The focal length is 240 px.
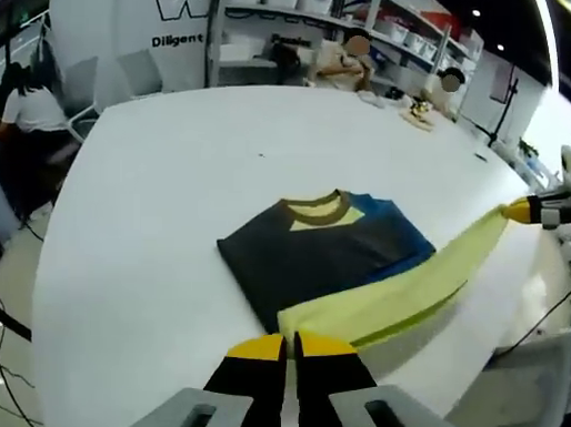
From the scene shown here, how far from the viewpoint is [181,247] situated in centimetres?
31.2

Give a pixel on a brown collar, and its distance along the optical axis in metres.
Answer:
(314, 204), 0.411 metres

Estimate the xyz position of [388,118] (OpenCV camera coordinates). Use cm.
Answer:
(46.1, -43.8, 93.3)

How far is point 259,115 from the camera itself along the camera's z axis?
678mm

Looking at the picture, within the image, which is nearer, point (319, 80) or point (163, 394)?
point (163, 394)

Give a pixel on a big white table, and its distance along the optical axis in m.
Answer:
[148, 217], 0.339 m

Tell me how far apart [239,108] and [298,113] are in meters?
0.19

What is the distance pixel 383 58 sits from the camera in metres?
2.67

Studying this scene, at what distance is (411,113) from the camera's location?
103.5 cm

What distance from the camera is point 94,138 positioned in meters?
0.51

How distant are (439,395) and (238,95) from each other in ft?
3.30

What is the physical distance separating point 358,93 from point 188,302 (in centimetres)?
123.9

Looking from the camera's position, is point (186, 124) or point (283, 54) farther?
point (283, 54)

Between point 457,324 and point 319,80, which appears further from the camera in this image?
point 319,80

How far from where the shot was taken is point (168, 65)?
184.2cm

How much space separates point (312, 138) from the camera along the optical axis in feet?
2.02

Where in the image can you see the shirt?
[392, 295]

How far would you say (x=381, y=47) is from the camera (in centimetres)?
254.0

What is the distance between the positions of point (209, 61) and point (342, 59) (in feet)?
4.39

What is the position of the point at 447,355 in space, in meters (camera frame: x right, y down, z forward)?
(0.239, 0.204, 0.237)
